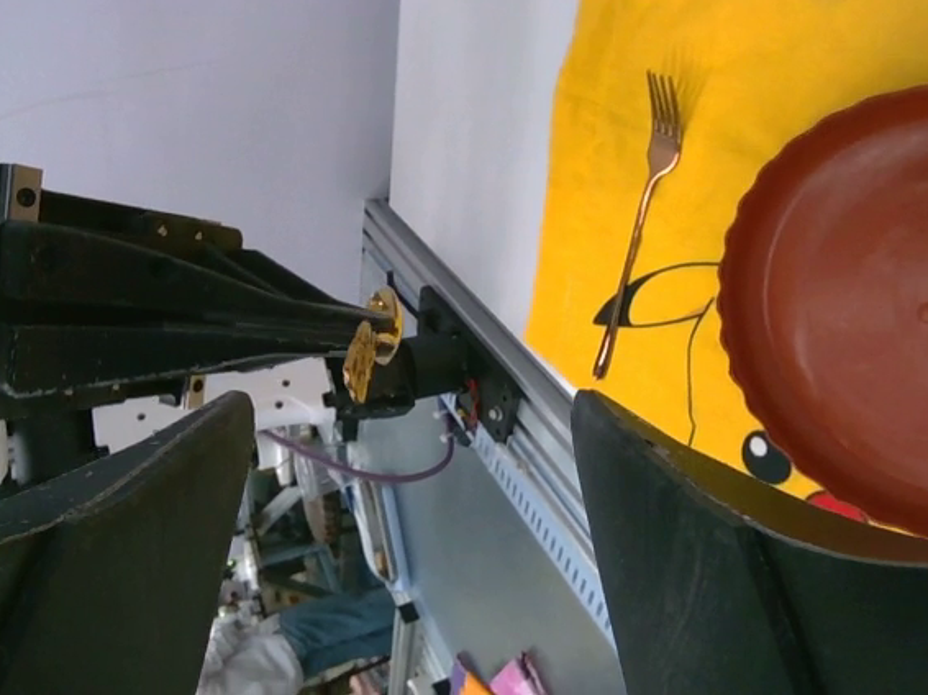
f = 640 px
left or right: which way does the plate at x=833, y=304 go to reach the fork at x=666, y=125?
Left.
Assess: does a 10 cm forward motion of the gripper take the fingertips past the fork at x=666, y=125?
No.
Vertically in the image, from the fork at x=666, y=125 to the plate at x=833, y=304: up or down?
Down.
